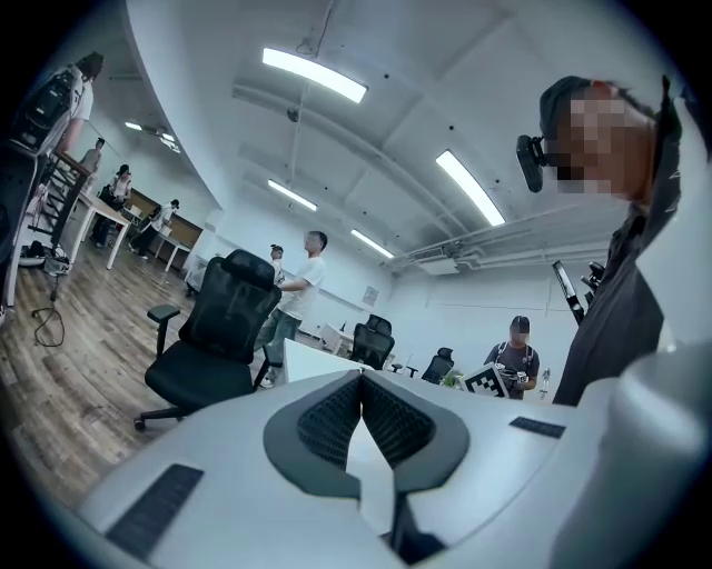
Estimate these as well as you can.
Question: Need depth of the spot at pixel (467,299) from the camera.
(A) 1.69 m
(B) 3.07 m
Answer: (B)

Question: Is the distance from the camera to the spot at pixel (283,239) smaller than the distance from the camera to the spot at pixel (448,322)?
(A) Yes
(B) No
Answer: (B)

Question: Tell me whether the spot at pixel (285,346) is closer to the camera than the spot at pixel (205,241).
(A) Yes
(B) No
Answer: (A)

Question: Say the depth of the spot at pixel (388,246).
(A) 6.96 m
(B) 4.33 m
Answer: (B)

Question: What's the z-distance of the spot at pixel (337,316) from the camera?
(A) 9.00 m
(B) 4.97 m
Answer: (B)

Question: Measure how far the spot at pixel (285,346) and the spot at pixel (337,316) are from each other.
(A) 36.38 m
(B) 8.68 m
(C) 17.77 m
(D) 4.24 m
Answer: (D)

Question: What's the as-the-crow-flies distance from the spot at pixel (388,246) to the spot at pixel (467,299)?
(A) 24.24 m
(B) 5.07 m
(C) 11.08 m
(D) 2.32 m
Answer: (D)

